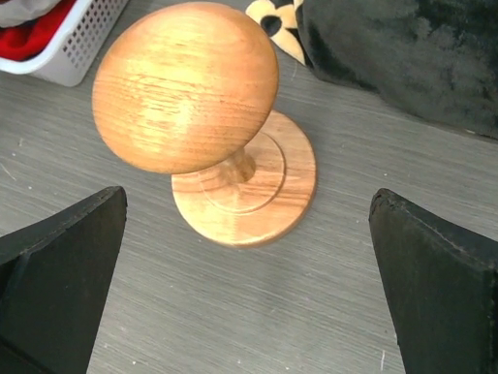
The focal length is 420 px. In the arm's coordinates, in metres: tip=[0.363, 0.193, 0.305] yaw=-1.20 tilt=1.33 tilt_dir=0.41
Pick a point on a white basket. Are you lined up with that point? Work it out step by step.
White basket: pixel (62, 64)
Where the gripper would land if lowered straight down: (298, 294)
Gap right in the picture ~ -0.256 m
Gap up in the picture ~ 0.251 m
Picture right, in the arm's axes = (cos(yaw), sin(yaw)) = (cos(-1.20), sin(-1.20)) = (0.362, -0.932)
Picture up, in the arm's axes = (-sin(yaw), cos(yaw)) = (0.932, 0.362)
Move = gap right * picture right + gap up * picture up = -0.256 * (0.362, -0.932) + 0.251 * (0.932, 0.362) = (0.141, 0.329) m
Target = tip + move = (0.363, 0.193) + (0.141, 0.329) = (0.504, 0.522) m
Length of the move = sqrt(0.141**2 + 0.329**2) = 0.358 m
Lined up (within 0.02 m)? 0.358 >= 0.02, so no
